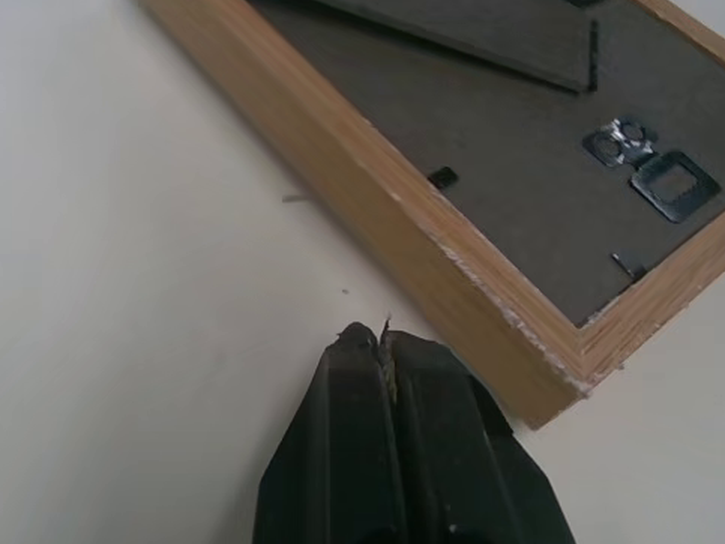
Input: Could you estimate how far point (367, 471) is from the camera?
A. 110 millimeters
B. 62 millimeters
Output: B
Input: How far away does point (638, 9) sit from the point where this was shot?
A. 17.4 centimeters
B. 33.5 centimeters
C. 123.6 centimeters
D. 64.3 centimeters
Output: A
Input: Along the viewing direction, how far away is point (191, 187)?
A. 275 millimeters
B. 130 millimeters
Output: B
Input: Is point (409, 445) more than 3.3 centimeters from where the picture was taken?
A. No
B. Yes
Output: B
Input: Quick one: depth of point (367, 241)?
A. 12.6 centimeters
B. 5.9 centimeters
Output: A
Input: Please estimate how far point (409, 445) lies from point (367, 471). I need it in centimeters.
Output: 0.6 centimeters
